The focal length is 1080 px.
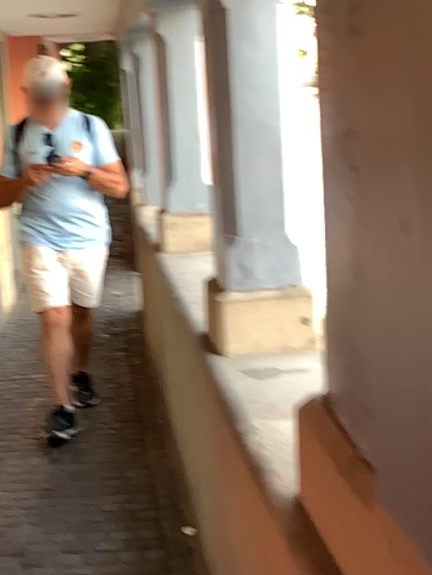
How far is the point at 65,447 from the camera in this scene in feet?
14.5

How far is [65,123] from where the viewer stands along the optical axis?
466 centimetres

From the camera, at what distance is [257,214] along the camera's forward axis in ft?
10.0

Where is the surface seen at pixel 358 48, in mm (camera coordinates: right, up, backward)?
(181, 306, -1410)

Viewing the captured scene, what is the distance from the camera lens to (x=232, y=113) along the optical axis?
9.75 ft

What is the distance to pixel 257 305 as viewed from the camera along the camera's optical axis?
308 centimetres

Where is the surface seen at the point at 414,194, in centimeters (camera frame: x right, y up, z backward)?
(21, 10, -117)

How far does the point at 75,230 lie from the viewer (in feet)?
15.3

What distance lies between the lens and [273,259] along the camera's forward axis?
9.94 feet

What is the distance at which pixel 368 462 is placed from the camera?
155 cm

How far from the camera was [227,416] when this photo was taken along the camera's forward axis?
8.88ft
